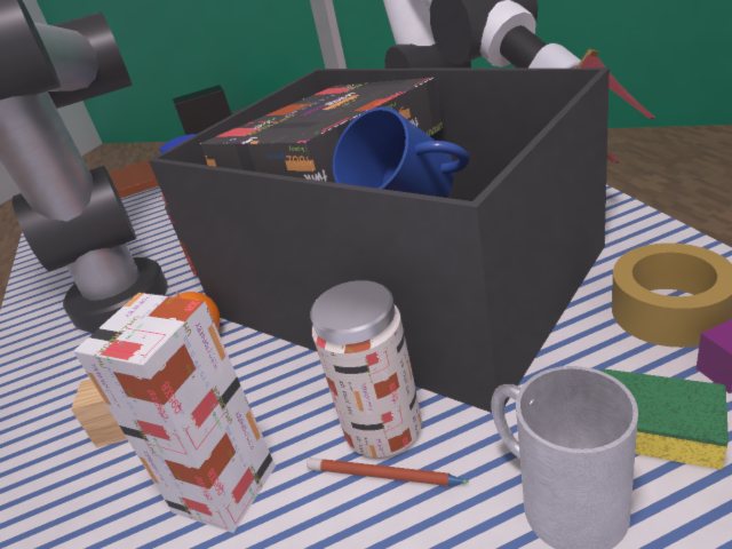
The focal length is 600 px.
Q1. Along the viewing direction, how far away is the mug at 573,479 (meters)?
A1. ~0.391 m

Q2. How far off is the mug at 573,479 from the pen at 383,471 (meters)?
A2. ~0.179 m

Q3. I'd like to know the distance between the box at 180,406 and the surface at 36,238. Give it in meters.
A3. ~0.412 m

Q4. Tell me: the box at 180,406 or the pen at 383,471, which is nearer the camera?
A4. The box

